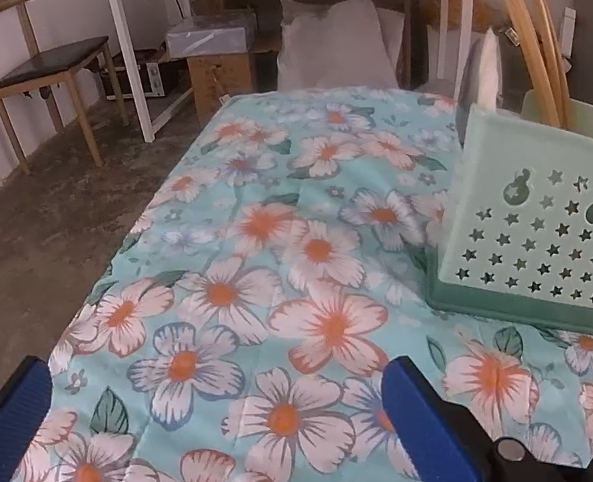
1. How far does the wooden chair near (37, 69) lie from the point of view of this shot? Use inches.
It's 43.4 inches away.
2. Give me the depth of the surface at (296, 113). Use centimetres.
Maybe 45.8 centimetres.
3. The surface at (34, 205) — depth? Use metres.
Depth: 1.189 metres.
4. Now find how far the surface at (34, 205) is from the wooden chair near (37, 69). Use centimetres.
Just about 48.4 centimetres.
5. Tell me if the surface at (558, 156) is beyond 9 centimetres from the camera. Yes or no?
Yes
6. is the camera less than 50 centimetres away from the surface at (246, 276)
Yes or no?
Yes
